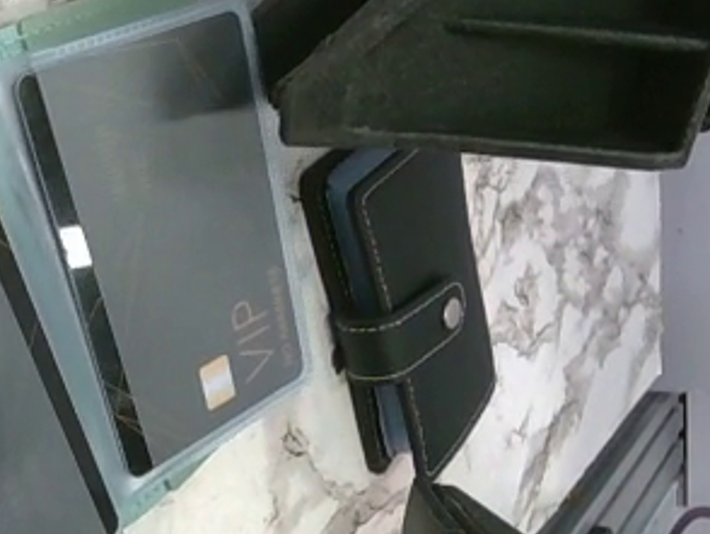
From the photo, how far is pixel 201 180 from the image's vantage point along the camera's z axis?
203 mm

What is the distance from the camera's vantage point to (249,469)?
0.814 feet

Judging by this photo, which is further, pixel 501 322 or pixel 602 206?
pixel 602 206

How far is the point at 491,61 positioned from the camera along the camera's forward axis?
7.53 inches

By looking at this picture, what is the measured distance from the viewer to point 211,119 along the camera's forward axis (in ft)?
0.666

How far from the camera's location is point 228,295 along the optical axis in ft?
0.699

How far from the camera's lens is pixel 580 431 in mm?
531

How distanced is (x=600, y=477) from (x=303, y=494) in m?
0.341

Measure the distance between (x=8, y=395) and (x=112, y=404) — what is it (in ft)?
0.101

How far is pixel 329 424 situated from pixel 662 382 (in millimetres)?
510

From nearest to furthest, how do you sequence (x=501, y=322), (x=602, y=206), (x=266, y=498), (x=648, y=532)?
1. (x=266, y=498)
2. (x=501, y=322)
3. (x=602, y=206)
4. (x=648, y=532)

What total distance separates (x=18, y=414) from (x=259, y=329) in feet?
0.246

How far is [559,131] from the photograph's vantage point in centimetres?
20.2

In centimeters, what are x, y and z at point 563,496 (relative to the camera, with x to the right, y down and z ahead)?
(11.0, 12.3, 50.9)

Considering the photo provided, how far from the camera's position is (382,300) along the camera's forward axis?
275 mm

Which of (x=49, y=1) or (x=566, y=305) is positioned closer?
(x=49, y=1)

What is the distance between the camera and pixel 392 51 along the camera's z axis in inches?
7.24

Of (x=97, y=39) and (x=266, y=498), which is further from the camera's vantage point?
(x=266, y=498)

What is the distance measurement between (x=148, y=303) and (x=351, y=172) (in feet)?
0.310

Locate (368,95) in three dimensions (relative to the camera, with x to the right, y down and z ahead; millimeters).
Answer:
(2, -32, 186)

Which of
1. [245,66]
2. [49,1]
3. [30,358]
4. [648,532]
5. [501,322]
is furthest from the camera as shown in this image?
[648,532]

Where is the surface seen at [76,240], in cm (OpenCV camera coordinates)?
(-5.3, -0.5, 17.6)

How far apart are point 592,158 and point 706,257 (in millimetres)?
536
